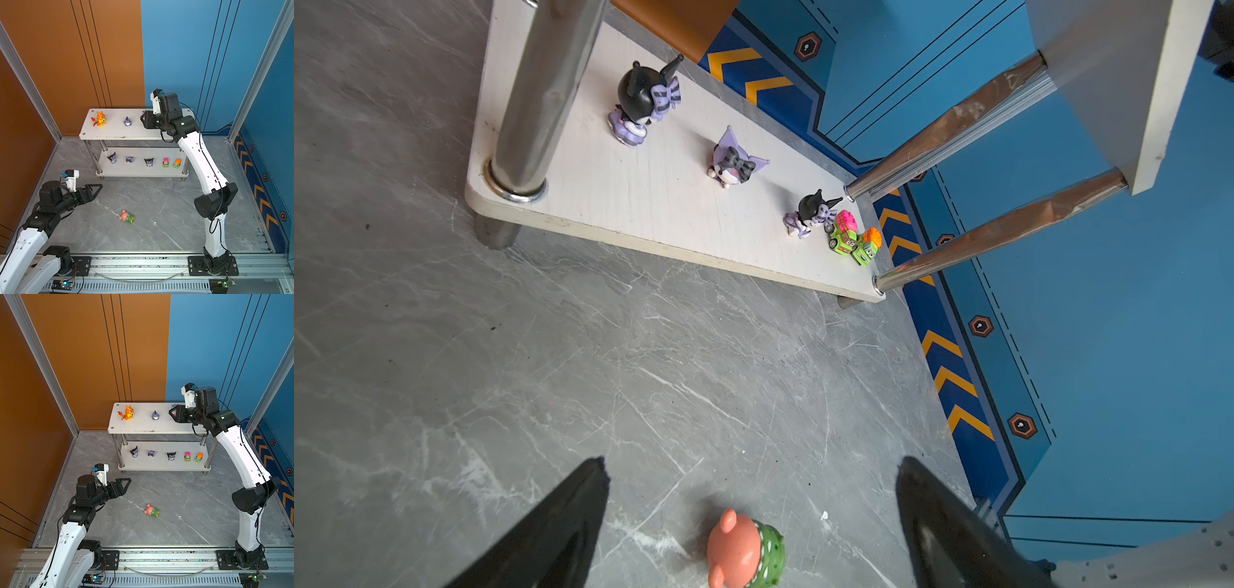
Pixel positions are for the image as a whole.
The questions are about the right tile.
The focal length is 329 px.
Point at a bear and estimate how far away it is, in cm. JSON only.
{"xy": [744, 553], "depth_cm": 23.7}
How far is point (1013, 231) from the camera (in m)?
0.386
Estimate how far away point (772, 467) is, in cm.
32.7
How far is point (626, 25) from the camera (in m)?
0.422
